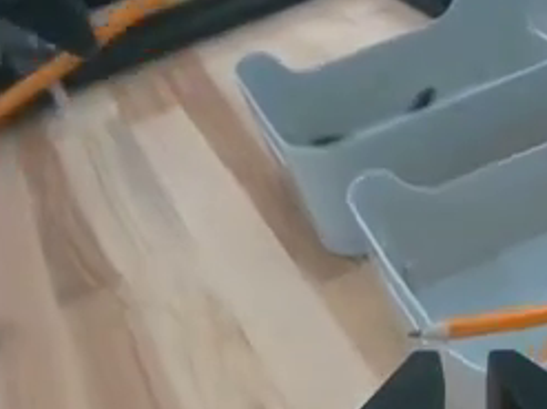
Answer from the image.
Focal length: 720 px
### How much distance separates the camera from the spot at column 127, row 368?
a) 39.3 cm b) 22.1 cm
a

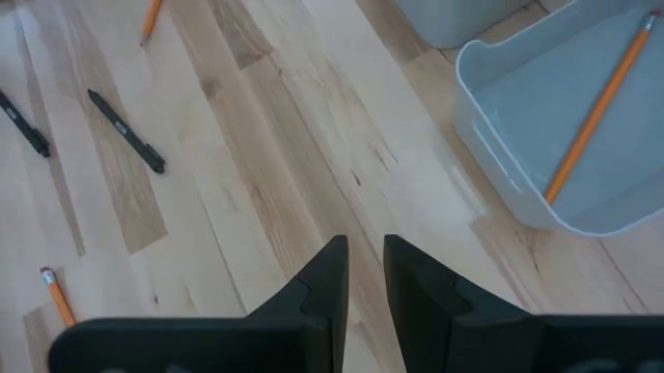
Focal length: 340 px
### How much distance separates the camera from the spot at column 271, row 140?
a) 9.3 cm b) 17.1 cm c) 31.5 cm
c

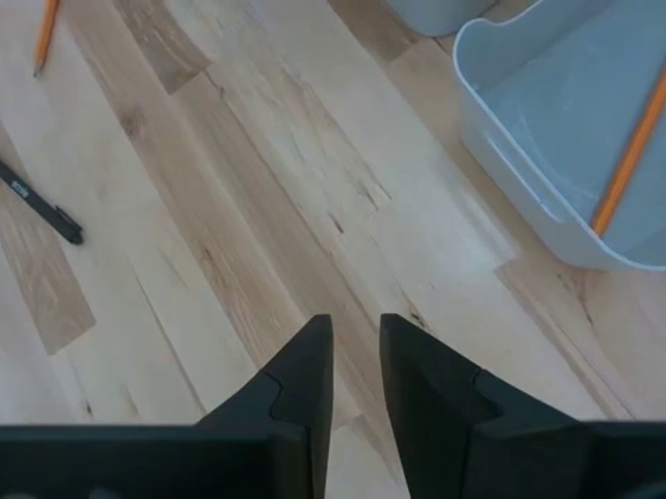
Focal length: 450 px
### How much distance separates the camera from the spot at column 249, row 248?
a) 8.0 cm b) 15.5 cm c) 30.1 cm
c

